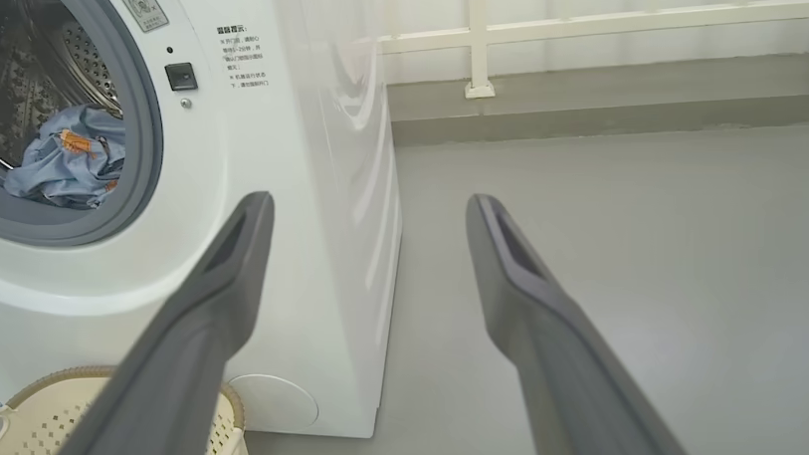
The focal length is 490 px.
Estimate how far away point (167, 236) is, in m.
0.480
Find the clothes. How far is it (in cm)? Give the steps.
Position in the image: (67, 167)
Edges: (50, 202), (97, 108)
Size in the image = sqrt((97 - 50)^2 + (202 - 108)^2) = 105 px
Physical size: about 11.4 cm
Distance = focal length * physical size / size in the image = 490 * 11.4 / 105 = 53.2 cm
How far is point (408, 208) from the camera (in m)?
1.023
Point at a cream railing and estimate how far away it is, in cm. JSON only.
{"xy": [615, 18], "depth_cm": 115.9}
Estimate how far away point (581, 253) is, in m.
0.824
